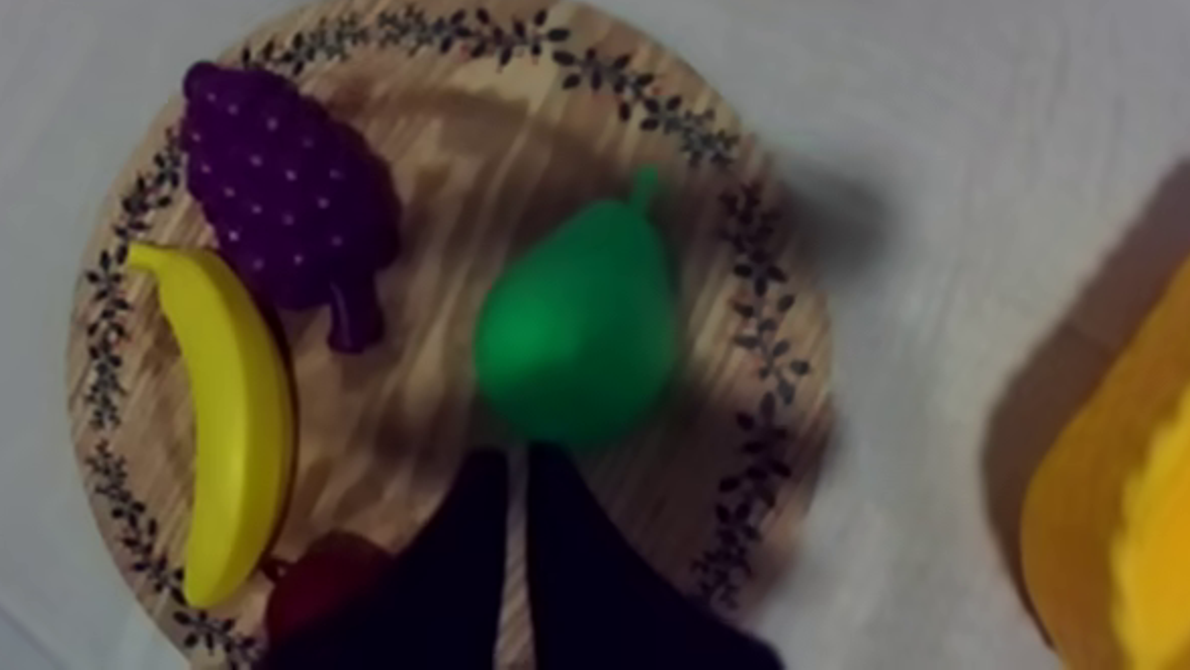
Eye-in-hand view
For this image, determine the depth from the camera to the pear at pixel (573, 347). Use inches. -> 8.8 inches or so.
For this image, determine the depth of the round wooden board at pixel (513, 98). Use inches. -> 11.3 inches or so.
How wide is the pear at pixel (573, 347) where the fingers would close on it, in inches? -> Something like 2.4 inches.
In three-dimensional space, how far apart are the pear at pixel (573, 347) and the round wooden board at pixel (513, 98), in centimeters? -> That's roughly 11.0 centimeters.
